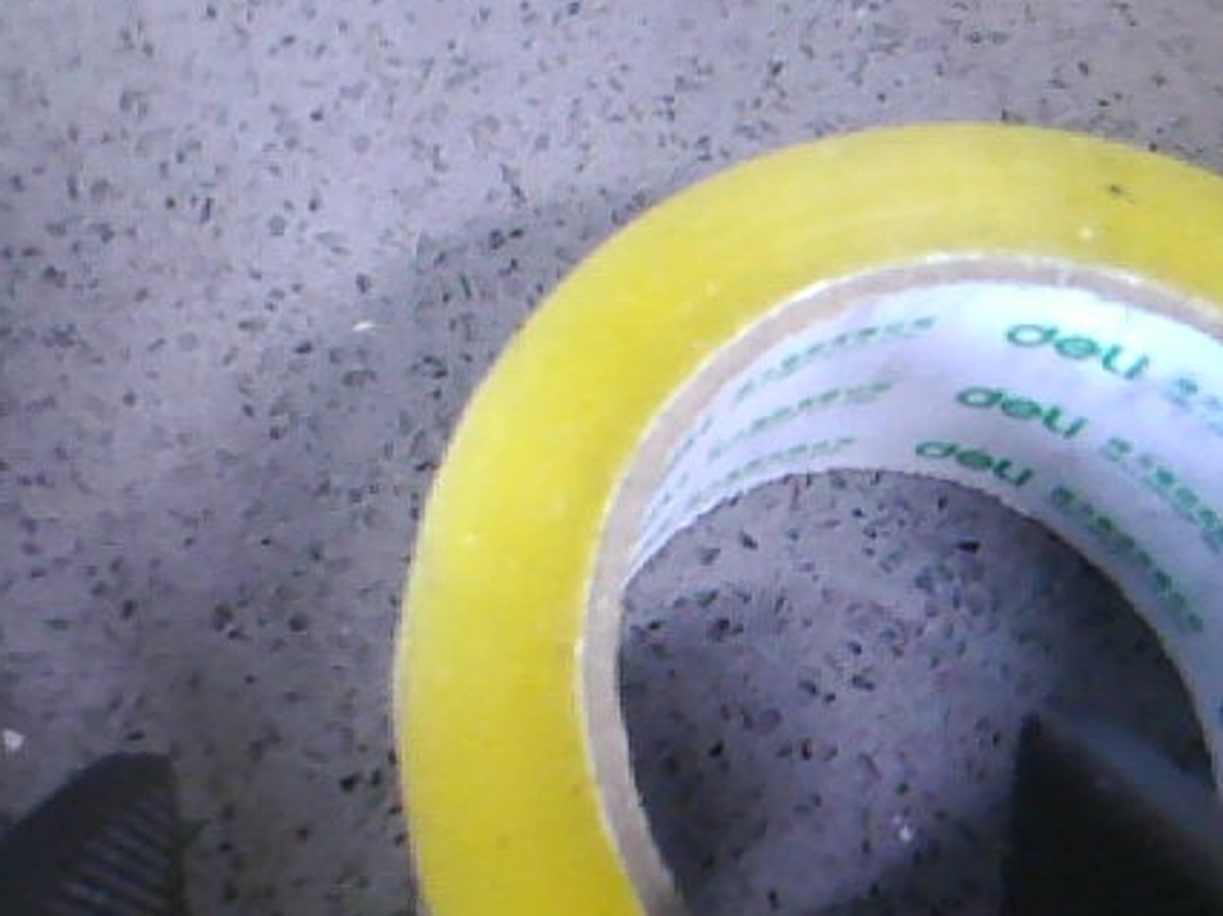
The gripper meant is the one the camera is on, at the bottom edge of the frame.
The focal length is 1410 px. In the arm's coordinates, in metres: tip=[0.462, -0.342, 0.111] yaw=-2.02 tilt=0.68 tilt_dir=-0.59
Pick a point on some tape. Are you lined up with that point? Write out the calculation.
Tape: at (1092, 331)
Spot straight below the gripper: (624, 876)
Error right in the picture ≈ 0.042 m
Error up in the picture ≈ 0.050 m
Picture right, in the arm's axes = (cos(yaw), sin(yaw)) = (cos(-2.02), sin(-2.02)) = (-0.434, -0.901)
Picture up, in the arm's axes = (-sin(yaw), cos(yaw)) = (0.901, -0.434)
Move = error right × picture right + error up × picture up = 0.042 × (-0.434, -0.901) + 0.050 × (0.901, -0.434) = (0.027, -0.060) m
Goal = tip + move = (0.462, -0.342) + (0.027, -0.060) = (0.489, -0.402) m
Distance to move = √(0.027² + (-0.060)²) = 0.066 m
Lined up (within 0.02 m)? 0.066 ≥ 0.02, so no
